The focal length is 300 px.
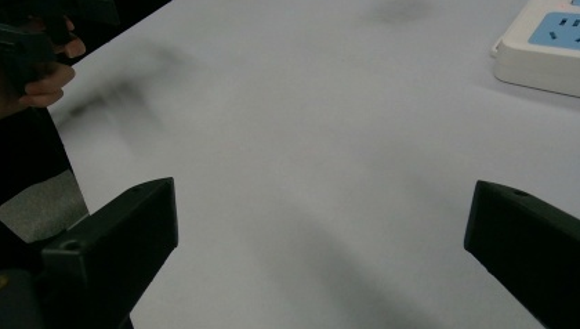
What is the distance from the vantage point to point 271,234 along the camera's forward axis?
19.7 cm

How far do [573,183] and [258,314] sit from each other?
182 mm

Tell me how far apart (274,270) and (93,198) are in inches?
7.84

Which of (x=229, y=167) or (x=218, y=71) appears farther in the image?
(x=218, y=71)

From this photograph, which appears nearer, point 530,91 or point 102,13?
point 530,91

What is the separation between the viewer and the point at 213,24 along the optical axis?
41.5 centimetres

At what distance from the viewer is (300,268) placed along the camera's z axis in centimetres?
17.7

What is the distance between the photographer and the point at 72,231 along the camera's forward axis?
0.206 feet

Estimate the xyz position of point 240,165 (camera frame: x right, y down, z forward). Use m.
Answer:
(-0.039, 0.001, 0.242)

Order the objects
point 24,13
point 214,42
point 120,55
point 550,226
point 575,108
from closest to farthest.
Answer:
point 550,226 < point 575,108 < point 24,13 < point 214,42 < point 120,55

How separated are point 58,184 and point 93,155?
130.9 centimetres

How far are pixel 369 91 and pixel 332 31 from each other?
0.355 ft

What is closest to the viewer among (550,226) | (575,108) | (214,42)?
(550,226)

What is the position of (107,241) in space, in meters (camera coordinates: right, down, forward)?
(-0.038, 0.016, 0.062)

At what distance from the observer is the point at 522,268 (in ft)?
0.239

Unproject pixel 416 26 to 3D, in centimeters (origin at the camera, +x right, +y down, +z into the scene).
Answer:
(11.5, -12.5, 27.1)

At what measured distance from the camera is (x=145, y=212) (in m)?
0.076

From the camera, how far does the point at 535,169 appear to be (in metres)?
0.166

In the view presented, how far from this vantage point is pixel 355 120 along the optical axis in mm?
230

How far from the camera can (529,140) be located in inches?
6.94

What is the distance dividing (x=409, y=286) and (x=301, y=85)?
0.623ft

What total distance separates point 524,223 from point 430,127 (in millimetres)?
143

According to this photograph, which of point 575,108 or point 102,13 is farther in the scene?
point 102,13
